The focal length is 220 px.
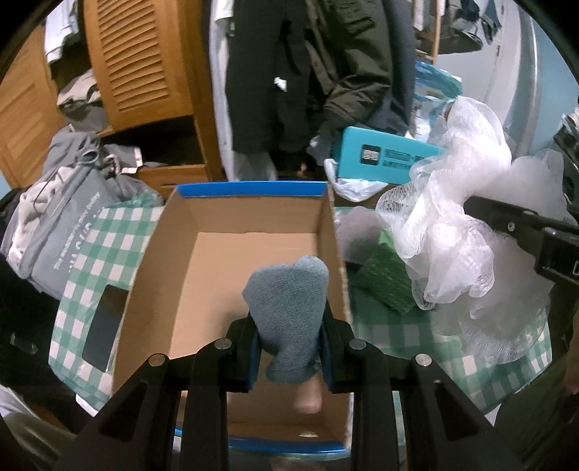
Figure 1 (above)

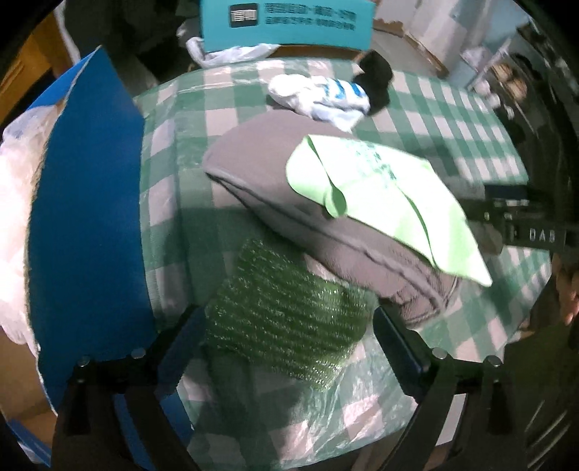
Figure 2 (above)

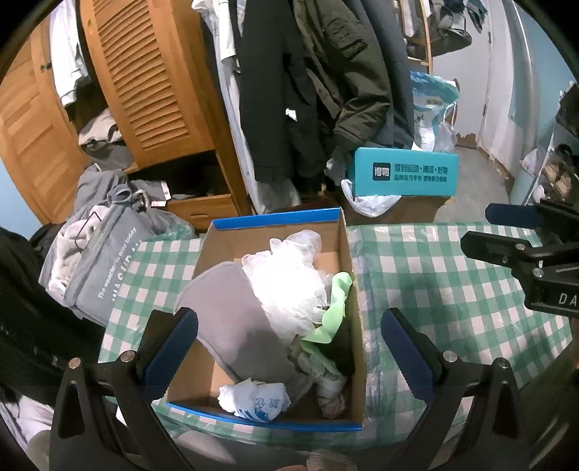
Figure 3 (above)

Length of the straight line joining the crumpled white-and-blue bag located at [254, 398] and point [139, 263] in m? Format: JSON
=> {"estimate_m": 0.470}
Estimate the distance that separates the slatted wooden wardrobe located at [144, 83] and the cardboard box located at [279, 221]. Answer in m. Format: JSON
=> {"estimate_m": 0.666}
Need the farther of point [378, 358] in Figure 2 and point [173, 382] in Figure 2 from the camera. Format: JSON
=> {"estimate": "point [378, 358] in Figure 2"}
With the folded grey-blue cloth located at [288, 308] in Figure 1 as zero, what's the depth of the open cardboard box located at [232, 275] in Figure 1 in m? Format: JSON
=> {"estimate_m": 0.242}
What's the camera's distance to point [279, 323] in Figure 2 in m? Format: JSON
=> {"estimate_m": 0.144}
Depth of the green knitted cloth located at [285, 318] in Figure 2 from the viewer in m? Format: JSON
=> {"estimate_m": 0.146}
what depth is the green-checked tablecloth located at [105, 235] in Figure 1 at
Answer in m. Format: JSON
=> {"estimate_m": 0.369}
